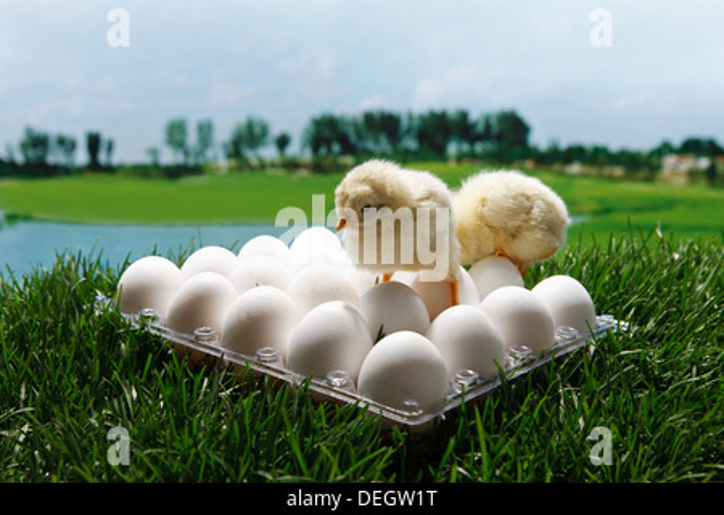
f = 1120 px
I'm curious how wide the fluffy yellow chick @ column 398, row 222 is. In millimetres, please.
66 mm
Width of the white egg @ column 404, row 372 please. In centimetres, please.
4.5 cm
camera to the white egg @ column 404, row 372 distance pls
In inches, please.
22.8 in
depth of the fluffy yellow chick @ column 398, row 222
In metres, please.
0.628 m
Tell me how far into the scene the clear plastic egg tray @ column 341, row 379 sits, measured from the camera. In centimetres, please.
59.9 cm
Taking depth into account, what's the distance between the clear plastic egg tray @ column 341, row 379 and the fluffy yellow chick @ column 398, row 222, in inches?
3.7 in
